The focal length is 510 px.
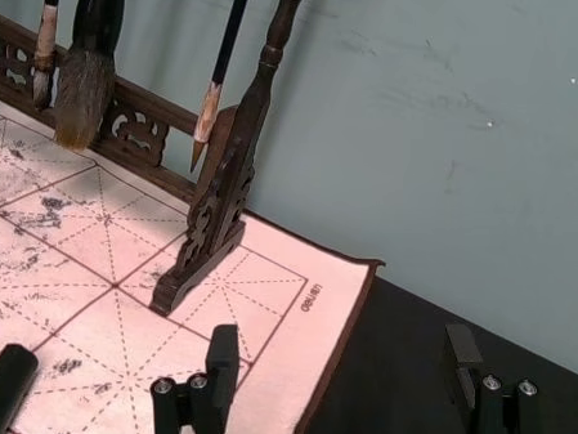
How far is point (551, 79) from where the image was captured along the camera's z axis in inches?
13.35

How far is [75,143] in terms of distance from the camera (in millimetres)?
329

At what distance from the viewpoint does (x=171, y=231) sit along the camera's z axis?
1.284 ft

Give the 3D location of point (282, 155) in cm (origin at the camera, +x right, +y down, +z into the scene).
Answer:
(-0.5, -5.3, 42.9)

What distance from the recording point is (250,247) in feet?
1.33

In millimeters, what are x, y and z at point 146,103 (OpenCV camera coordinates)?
(-91, -73, 325)

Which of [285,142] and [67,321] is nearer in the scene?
[67,321]

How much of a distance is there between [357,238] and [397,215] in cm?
4.1

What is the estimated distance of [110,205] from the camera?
15.42 inches

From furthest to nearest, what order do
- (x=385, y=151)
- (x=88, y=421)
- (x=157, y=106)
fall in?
(x=385, y=151), (x=157, y=106), (x=88, y=421)

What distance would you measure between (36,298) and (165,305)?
0.234 ft

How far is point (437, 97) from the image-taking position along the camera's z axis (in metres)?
0.37

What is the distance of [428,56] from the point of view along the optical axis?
1.183 ft

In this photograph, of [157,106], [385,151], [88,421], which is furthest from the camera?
[385,151]

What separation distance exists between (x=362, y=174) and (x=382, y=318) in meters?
0.12

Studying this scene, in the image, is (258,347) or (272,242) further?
(272,242)

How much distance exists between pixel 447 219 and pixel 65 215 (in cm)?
28.7

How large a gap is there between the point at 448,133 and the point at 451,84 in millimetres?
37

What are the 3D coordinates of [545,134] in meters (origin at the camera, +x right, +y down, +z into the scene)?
(0.186, -0.060, 0.354)

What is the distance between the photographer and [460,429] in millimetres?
313

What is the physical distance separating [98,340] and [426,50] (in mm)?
289

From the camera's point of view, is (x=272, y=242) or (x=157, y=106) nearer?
(x=157, y=106)

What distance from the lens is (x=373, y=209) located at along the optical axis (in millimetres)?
419
